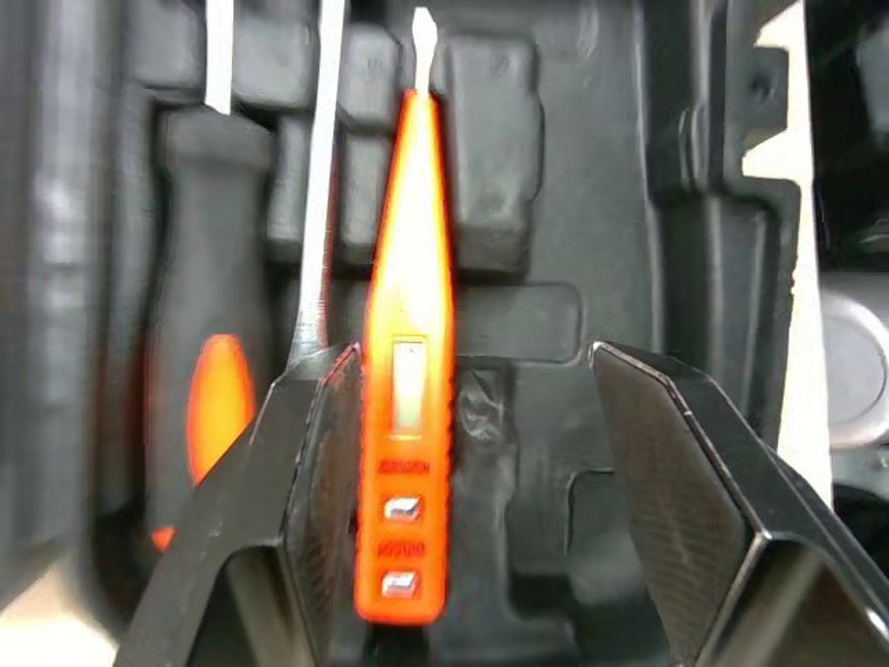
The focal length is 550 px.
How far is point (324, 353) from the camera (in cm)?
10.5
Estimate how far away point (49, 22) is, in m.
0.113
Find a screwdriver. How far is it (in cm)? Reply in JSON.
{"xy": [409, 323], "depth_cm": 11.3}
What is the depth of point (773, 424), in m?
0.122
